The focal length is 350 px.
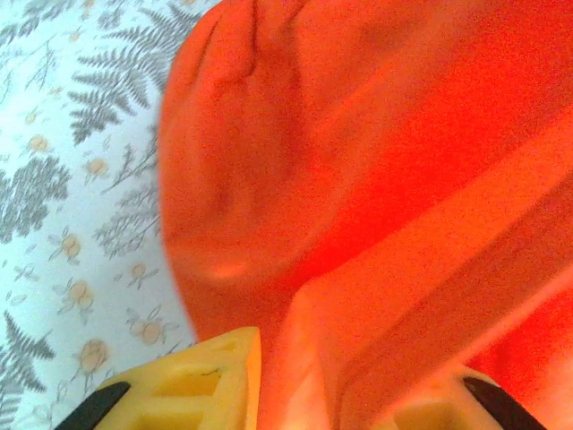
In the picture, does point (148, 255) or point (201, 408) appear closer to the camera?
point (201, 408)

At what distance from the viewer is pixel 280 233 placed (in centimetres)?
20.9

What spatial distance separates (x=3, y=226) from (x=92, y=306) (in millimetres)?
99

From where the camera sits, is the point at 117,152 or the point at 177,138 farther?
the point at 117,152

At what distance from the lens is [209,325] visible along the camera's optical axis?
21.0 centimetres

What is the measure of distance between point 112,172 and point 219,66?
114mm

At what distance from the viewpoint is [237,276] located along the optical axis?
0.678 feet

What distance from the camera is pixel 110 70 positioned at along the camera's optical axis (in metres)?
0.30

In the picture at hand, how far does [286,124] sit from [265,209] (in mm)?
60

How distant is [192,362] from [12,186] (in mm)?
277

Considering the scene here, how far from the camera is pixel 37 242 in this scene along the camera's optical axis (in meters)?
0.25

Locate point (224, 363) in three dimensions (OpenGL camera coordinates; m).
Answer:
(-0.013, -0.030, -0.071)

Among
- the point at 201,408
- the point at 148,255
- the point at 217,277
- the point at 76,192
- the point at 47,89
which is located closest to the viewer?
the point at 201,408

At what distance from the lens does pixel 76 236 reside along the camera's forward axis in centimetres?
24.7

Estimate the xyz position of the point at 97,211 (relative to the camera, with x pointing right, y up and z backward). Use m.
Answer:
(-0.140, 0.003, -0.252)

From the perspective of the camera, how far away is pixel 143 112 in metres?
0.28

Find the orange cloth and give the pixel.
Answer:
(376,179)

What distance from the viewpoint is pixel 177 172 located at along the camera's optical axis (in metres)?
0.24
